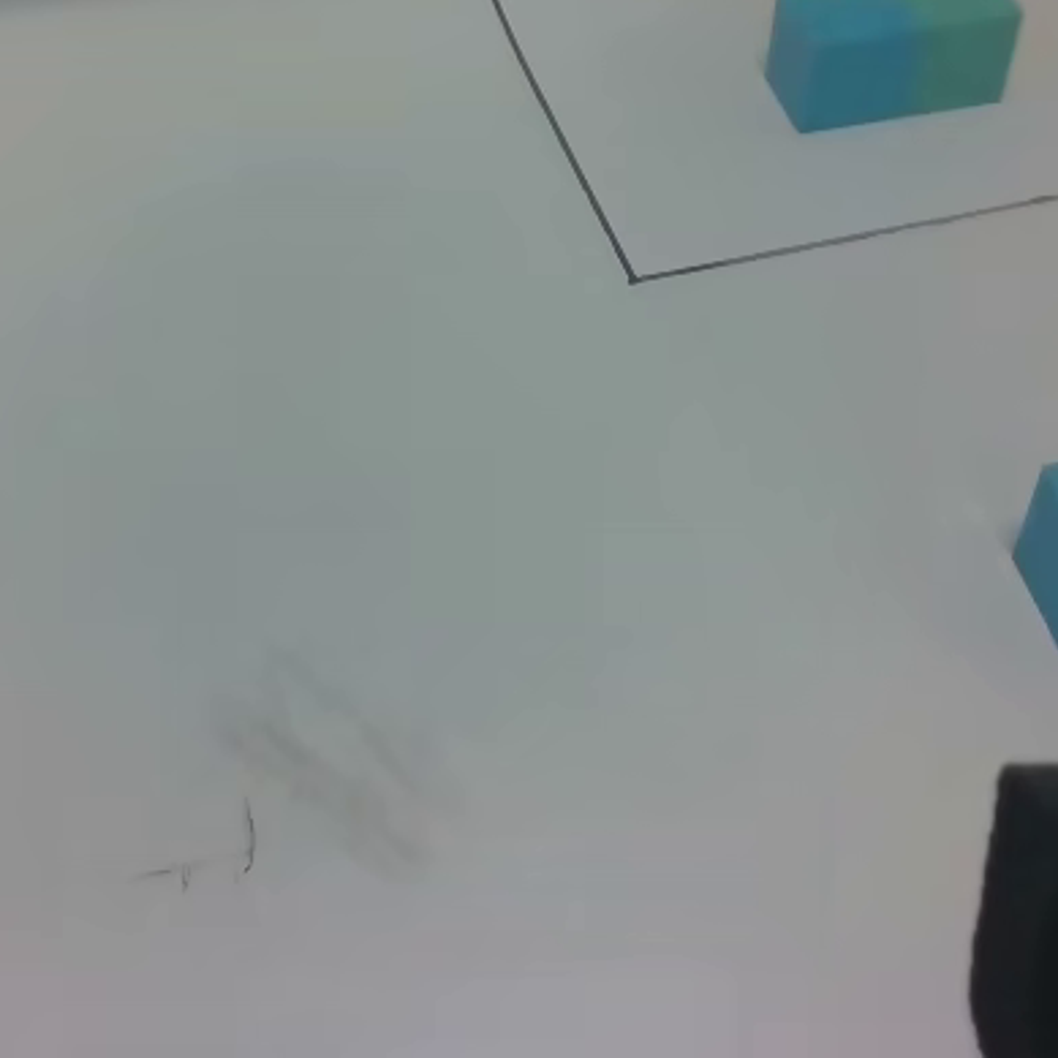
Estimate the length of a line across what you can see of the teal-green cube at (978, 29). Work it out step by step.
True size ≈ 3.6 cm
Edges: (920, 41), (1021, 21)
Apparent size = √((1021 - 920)² + (41 - 21)²) = 103 px
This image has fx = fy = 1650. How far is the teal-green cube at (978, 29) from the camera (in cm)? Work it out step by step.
Distance = focal length × true size / apparent size = 1650 × 3.6 / 103 = 57.7 cm
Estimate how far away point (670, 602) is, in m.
0.456
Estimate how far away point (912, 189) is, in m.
0.586
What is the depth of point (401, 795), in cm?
41.7
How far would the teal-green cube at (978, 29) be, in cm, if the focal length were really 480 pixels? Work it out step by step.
Distance = focal length × true size / apparent size = 480 × 3.6 / 103 = 16.8 cm
